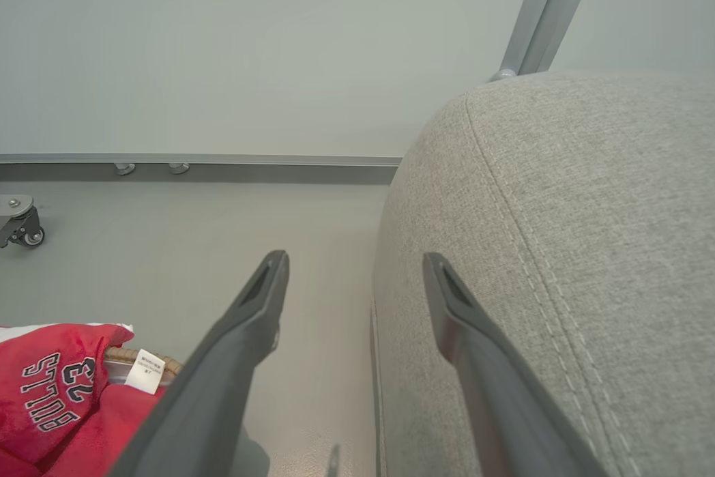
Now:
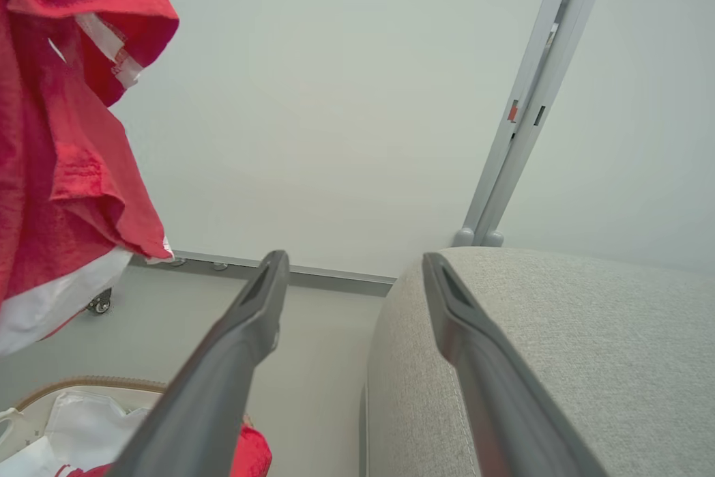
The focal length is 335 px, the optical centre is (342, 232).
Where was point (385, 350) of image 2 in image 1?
[397, 269]
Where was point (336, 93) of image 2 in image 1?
out of view
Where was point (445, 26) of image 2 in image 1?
out of view
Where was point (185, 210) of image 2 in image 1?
[98, 93]
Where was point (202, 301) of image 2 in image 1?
[159, 215]
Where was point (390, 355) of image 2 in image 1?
[406, 281]
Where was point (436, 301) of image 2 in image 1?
on the gripper
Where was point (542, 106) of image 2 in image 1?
out of view
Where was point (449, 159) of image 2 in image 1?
out of view
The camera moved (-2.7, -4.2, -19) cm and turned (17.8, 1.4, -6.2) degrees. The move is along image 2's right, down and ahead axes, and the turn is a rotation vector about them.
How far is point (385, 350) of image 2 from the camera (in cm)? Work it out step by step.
In image 1: (397, 269)
Lens distortion: small
With the camera's turn undone = (397, 269) rotated by (-17.8, -1.4, 6.2) degrees = (383, 387)
Shift in y = 387 − 350 = 37 px
Pixels from centre = 387 − 232 = 155 px
Depth = (focal length × move down − pixels from centre × move ahead) / shift = (335 × (-4.2) − 155 × (-19)) / 37 = (-1407 − (-2945)) / 37 = 1538 / 37 = 41.6 cm
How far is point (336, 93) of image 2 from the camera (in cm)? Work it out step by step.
In image 1: out of view, so can't triangulate
Depth by eye ≈ 60.2 cm
